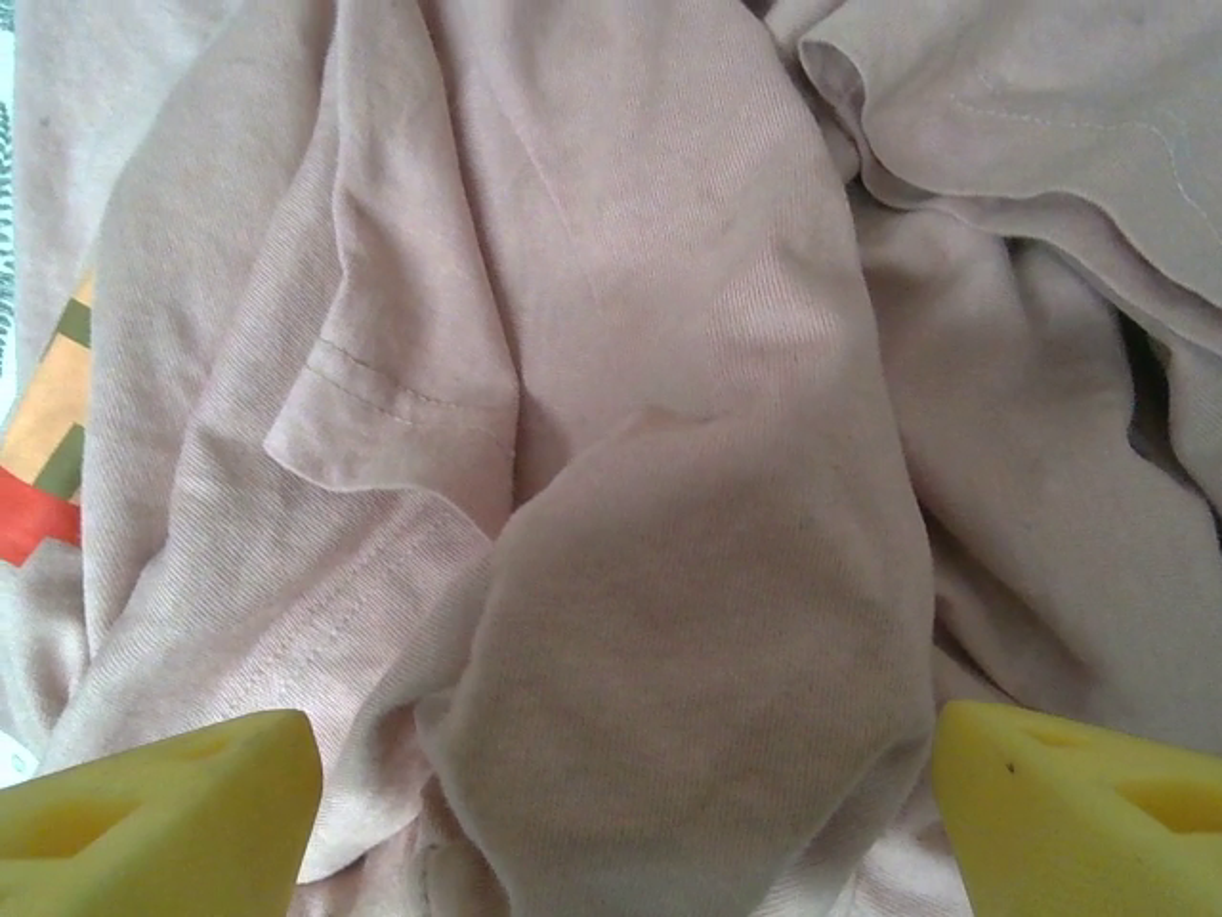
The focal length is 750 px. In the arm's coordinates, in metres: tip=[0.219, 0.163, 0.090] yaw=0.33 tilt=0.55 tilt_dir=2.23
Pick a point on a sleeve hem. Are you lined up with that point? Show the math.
Sleeve hem: at (394, 383)
Where the gripper would land: (626, 742)
Error right in the image ≈ -0.050 m
Error up in the image ≈ 0.054 m
Image right, in the arm's axes = (cos(yaw), sin(yaw)) = (cos(0.33), sin(0.33)) = (0.946, 0.324)
Image up, in the arm's axes = (-sin(yaw), cos(yaw)) = (-0.324, 0.946)
Move = error right × image right + error up × image up = -0.050 × (0.946, 0.324) + 0.054 × (-0.324, 0.946) = (-0.065, 0.035) m
Target = tip + move = (0.219, 0.163) + (-0.065, 0.035) = (0.154, 0.198) m
Length of the move = √((-0.065)² + 0.035²) = 0.074 m
Lined up (within 0.02 m)? 0.074 ≥ 0.02, so no
